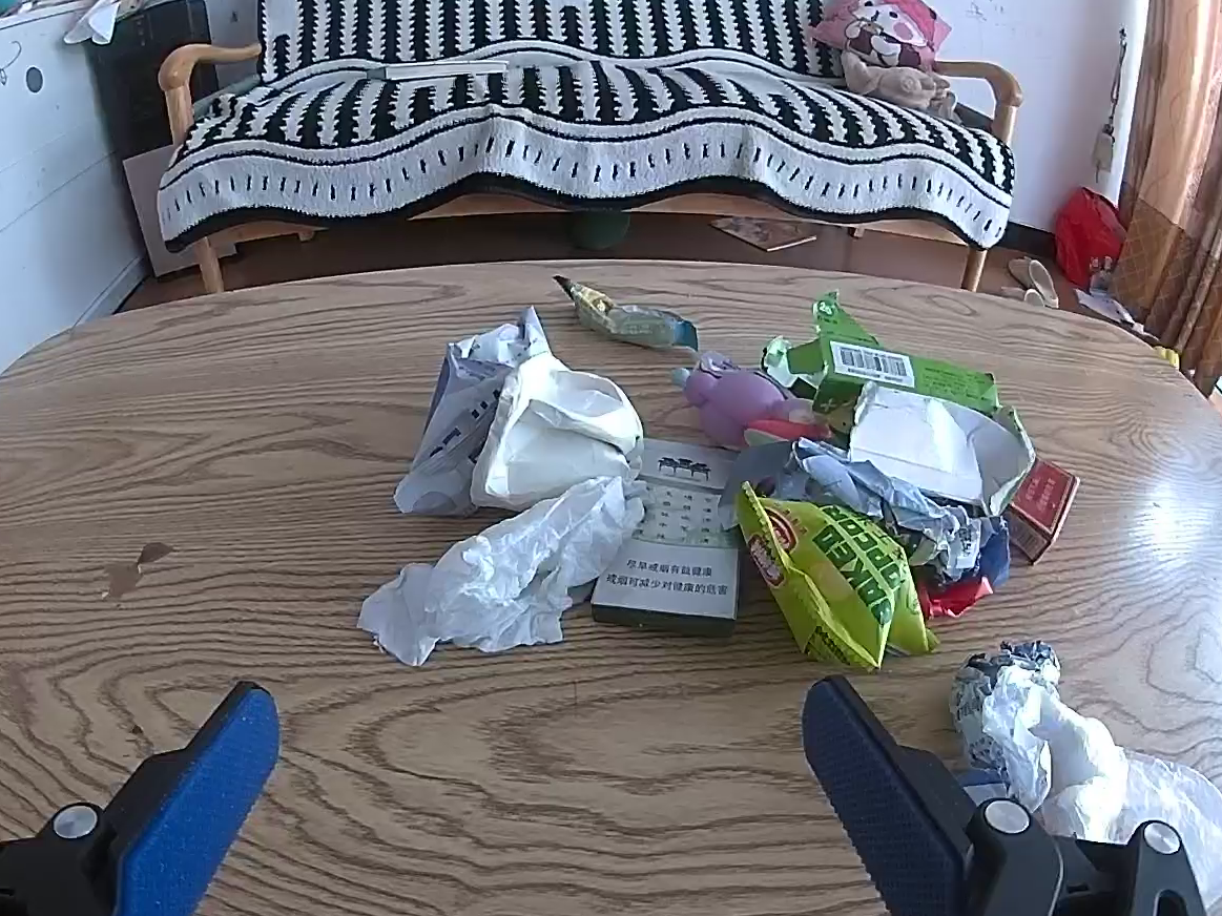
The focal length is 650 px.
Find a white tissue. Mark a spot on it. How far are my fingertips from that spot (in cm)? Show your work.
Where the fingertips would meet: at (531, 670), depth ~ 13.1 cm
White tissue: at (498, 591), depth ~ 21.9 cm
Ahead = object depth - fingertip depth = 21.9 - 13.1 = 8.8 cm
Right of the fingertips ~ -1.2 cm
Down from the fingertips ~ -0.4 cm
Straight-line distance = sqrt(ahead**2 + right**2 + down**2) = sqrt(8.8**2 + (-1.2)**2 + (-0.4)**2) = 8.9 cm
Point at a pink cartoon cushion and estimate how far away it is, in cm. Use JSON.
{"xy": [877, 18], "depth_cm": 102.1}
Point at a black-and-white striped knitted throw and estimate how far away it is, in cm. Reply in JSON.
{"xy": [674, 69], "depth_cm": 104.6}
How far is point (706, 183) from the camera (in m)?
0.960
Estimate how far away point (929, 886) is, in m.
0.060
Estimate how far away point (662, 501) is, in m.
0.276
